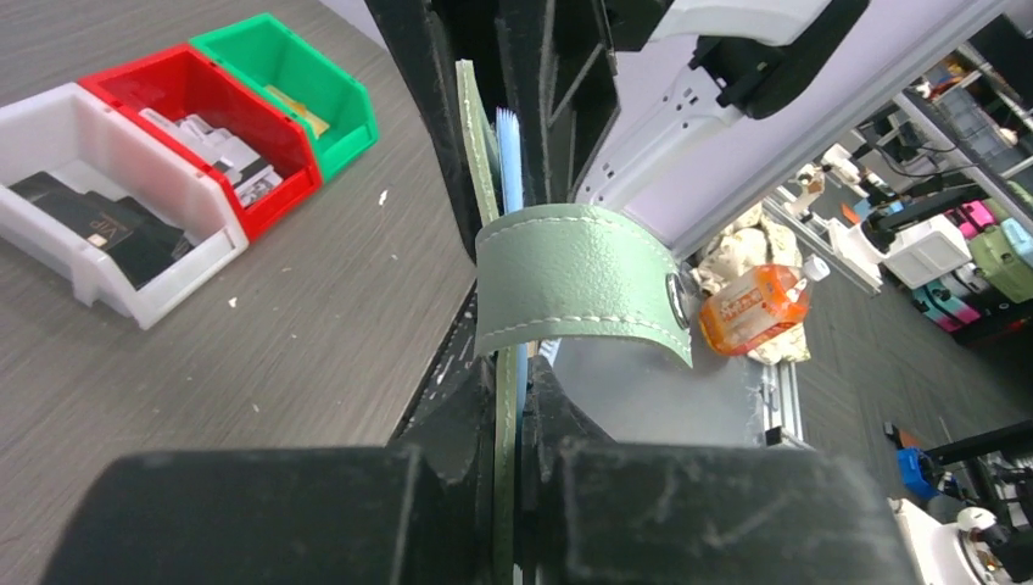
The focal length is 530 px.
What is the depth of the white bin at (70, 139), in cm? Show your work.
Real span: about 13.0 cm
Opposite edges: (57, 270), (151, 138)
Span in pixels = sqrt((151 - 57)^2 + (270 - 138)^2) = 162 px
Depth = focal length * real span / span in pixels = 530 * 13.0 / 162 = 42.5 cm
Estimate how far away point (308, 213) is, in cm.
58.7
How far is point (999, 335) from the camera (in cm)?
464.3
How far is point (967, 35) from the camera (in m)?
0.62
